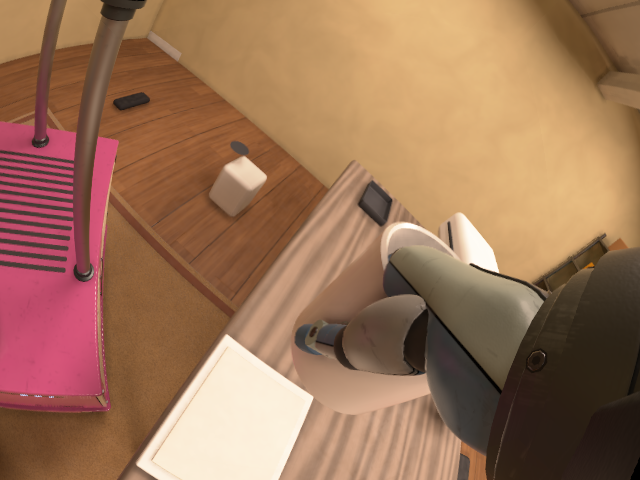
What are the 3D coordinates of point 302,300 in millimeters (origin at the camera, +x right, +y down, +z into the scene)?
(-40, 139, 664)

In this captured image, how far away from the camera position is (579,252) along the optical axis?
2.007 metres

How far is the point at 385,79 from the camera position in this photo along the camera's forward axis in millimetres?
1971

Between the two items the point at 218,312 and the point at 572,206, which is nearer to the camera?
the point at 218,312

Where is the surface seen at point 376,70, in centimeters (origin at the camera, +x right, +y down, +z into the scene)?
(43.1, -129.2, 195.3)

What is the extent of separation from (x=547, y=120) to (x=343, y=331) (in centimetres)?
253.2

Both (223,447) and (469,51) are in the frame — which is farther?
(469,51)

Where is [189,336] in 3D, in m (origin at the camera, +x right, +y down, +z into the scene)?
(-0.569, 0.421, 1.147)

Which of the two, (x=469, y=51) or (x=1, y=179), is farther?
(x=469, y=51)

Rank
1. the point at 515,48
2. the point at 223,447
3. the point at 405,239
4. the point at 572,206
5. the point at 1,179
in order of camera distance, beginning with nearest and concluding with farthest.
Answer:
the point at 405,239 < the point at 223,447 < the point at 1,179 < the point at 515,48 < the point at 572,206

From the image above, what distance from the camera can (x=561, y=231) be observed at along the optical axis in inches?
80.24

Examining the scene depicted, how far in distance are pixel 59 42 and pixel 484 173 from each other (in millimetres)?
3787

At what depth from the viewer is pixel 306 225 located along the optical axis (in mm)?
834

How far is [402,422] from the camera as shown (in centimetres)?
61.7

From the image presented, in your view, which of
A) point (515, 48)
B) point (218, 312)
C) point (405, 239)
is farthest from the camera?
point (515, 48)

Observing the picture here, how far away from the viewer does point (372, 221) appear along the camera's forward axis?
109.5cm

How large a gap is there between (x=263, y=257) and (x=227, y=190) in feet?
1.456

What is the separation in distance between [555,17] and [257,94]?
258.5 centimetres

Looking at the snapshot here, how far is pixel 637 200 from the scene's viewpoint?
1.550 metres

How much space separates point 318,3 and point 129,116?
5.401 feet

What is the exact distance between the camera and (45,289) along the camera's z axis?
41.7 centimetres

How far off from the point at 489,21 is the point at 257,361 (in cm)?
243.6

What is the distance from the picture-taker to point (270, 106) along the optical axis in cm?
237.6
